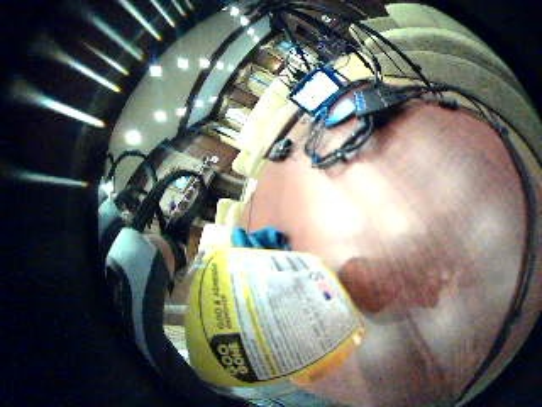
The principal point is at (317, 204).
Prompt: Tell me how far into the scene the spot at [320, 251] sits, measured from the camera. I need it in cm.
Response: 19.1 centimeters

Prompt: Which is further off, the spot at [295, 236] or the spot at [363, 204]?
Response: The spot at [295, 236]

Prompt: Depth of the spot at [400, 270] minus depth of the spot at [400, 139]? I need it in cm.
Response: -3.0 centimeters

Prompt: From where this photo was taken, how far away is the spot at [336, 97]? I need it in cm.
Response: 30.5 centimeters

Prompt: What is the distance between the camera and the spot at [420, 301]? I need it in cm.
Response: 8.5 centimeters

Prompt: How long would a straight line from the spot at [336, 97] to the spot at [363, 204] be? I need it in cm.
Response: 32.8 centimeters

